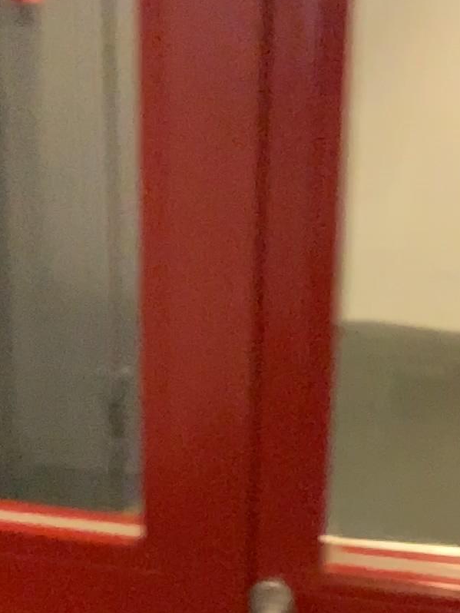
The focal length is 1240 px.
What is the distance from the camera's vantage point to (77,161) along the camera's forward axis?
2.89 metres

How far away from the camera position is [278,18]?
860mm

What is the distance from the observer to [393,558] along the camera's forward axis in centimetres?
98

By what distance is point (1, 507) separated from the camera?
1054 mm

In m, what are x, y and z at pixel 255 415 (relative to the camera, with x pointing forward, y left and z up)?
(0.95, -0.02, -0.08)

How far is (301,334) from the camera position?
93 cm

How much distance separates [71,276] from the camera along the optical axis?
295 centimetres

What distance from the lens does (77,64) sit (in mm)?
2883

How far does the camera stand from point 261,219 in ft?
2.98

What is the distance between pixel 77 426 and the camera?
303 cm

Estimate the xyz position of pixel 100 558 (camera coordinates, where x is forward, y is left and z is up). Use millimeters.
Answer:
(1015, 108, -209)
